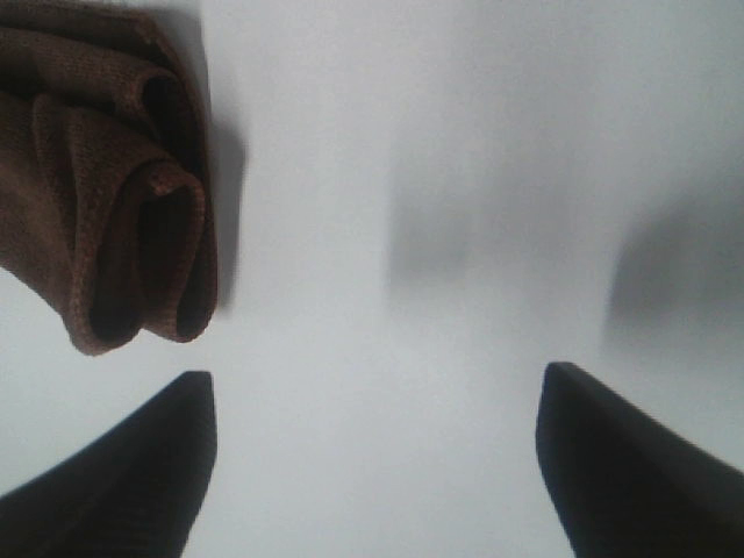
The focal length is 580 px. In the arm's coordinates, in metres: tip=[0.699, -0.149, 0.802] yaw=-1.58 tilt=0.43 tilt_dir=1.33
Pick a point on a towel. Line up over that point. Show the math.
Towel: at (107, 227)
Spot straight below the gripper: (445, 320)
Error right in the picture ≈ -0.081 m
Error up in the picture ≈ 0.027 m
Picture right, in the arm's axes = (cos(yaw), sin(yaw)) = (cos(-1.58), sin(-1.58)) = (-0.009, -1.000)
Picture up, in the arm's axes = (-sin(yaw), cos(yaw)) = (1.000, -0.009)
Move = error right × picture right + error up × picture up = -0.081 × (-0.009, -1.000) + 0.027 × (1.000, -0.009) = (0.028, 0.081) m
New position = tip + move = (0.699, -0.149) + (0.028, 0.081) = (0.727, -0.068) m
Length of the move = √(0.028² + 0.081²) = 0.086 m
Lined up to begin with (within 0.02 m)? 0.086 ≥ 0.02, so no
